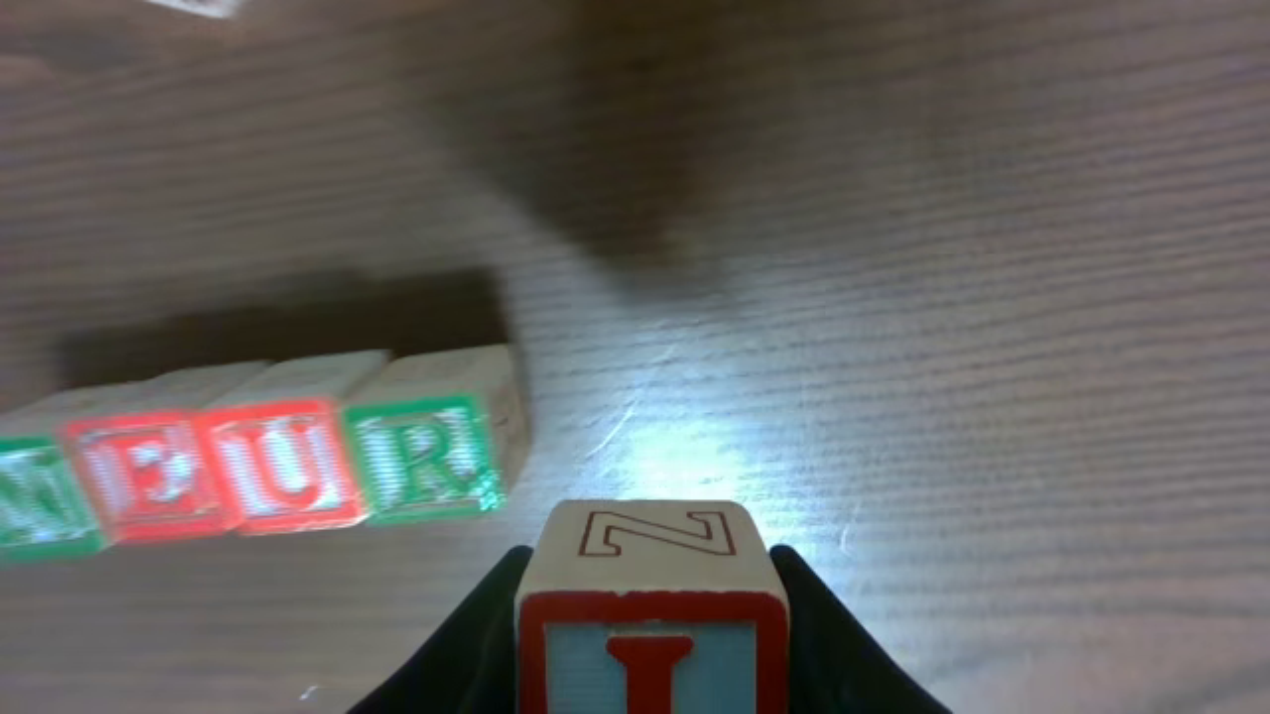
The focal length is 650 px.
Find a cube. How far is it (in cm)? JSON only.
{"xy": [433, 415], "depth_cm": 12.9}
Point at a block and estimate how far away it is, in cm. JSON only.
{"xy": [649, 595], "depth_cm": 7.0}
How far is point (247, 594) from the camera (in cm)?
18.5
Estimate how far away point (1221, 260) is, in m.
0.14
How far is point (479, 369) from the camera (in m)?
0.14
